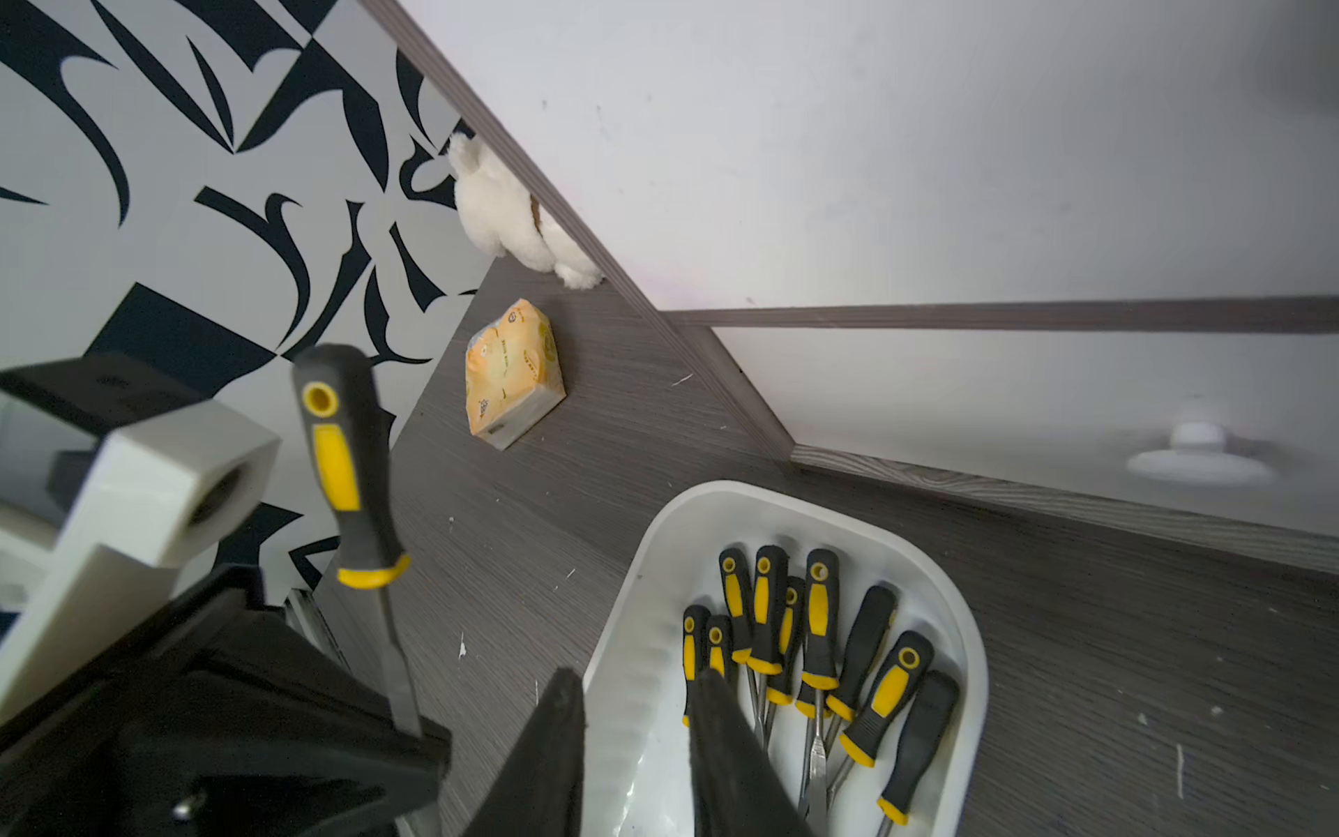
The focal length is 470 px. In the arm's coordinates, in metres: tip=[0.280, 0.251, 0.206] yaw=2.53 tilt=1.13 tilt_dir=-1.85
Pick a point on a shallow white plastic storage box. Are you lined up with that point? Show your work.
Shallow white plastic storage box: at (639, 797)
Going straight down, the gripper lands at: (864, 719)
Error right in the image ~ -0.135 m
Error up in the image ~ -0.035 m
Image right, in the arm's axes = (cos(yaw), sin(yaw)) = (cos(2.53), sin(2.53)) = (-0.819, 0.574)
Image up, in the arm's axes = (-sin(yaw), cos(yaw)) = (-0.574, -0.819)
Move = error right * image right + error up * image up = -0.135 * (-0.819, 0.574) + (-0.035) * (-0.574, -0.819) = (0.131, -0.049) m
Goal = tip + move = (0.280, 0.251) + (0.131, -0.049) = (0.411, 0.202) m
Distance to move = sqrt(0.131**2 + (-0.049)**2) = 0.140 m
Lined up (within 0.02 m)? 0.140 >= 0.02, so no
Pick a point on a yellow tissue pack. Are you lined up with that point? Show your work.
Yellow tissue pack: at (513, 373)
Going straight down, the gripper lands at: (864, 719)
Error right in the image ~ -0.259 m
Error up in the image ~ 0.277 m
Image right, in the arm's axes = (cos(yaw), sin(yaw)) = (cos(2.53), sin(2.53)) = (-0.819, 0.574)
Image up, in the arm's axes = (-sin(yaw), cos(yaw)) = (-0.574, -0.819)
Move = error right * image right + error up * image up = -0.259 * (-0.819, 0.574) + 0.277 * (-0.574, -0.819) = (0.053, -0.376) m
Goal = tip + move = (0.280, 0.251) + (0.053, -0.376) = (0.333, -0.125) m
Distance to move = sqrt(0.053**2 + (-0.376)**2) = 0.380 m
Lined up (within 0.02 m)? 0.380 >= 0.02, so no
